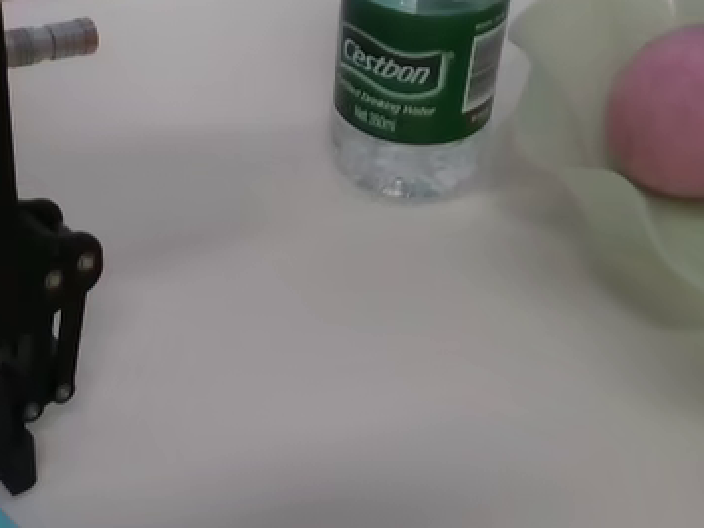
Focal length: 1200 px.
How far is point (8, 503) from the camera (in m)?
0.344
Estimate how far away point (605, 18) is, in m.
0.473
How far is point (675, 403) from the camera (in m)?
0.377
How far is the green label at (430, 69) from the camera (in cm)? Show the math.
Physical size ≈ 5.5 cm
Edge pixels: (339, 62), (496, 75)
Size in pixels = √((496 − 339)² + (75 − 62)²) = 158 px
Depth = focal length × physical size ÷ size in pixels = 1200 × 5.5 ÷ 158 = 41.8 cm
